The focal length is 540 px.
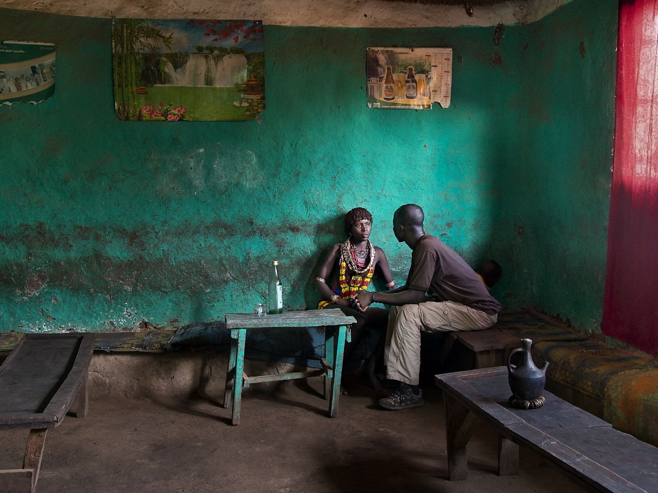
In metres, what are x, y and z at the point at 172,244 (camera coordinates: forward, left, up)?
(4.26, 1.23, 0.02)

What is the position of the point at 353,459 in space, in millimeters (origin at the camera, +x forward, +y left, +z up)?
(2956, -136, -1169)

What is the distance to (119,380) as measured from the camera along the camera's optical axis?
400 cm

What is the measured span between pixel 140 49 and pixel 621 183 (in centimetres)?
350

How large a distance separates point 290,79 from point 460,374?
8.82 ft

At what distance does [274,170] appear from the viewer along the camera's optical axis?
14.2 feet

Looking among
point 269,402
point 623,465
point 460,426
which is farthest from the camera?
point 269,402

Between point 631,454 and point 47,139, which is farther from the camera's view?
point 47,139

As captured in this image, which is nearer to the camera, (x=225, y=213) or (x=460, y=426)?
(x=460, y=426)

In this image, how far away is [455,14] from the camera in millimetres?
4343

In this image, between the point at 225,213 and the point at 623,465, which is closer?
the point at 623,465

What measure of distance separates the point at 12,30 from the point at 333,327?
3.20m

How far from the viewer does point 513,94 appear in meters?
4.46

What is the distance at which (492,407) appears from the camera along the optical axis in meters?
2.26

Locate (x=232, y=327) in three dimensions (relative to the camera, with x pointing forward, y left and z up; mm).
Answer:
(3363, 595, -504)

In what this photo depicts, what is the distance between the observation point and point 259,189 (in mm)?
4309

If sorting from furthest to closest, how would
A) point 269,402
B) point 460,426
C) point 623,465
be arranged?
1. point 269,402
2. point 460,426
3. point 623,465

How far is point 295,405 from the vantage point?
12.5ft

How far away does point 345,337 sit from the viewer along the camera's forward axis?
3707 millimetres

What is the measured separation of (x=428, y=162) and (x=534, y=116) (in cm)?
91

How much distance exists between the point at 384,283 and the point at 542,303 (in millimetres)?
1262

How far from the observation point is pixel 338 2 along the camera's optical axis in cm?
424

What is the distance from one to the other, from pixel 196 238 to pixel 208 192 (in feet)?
1.23
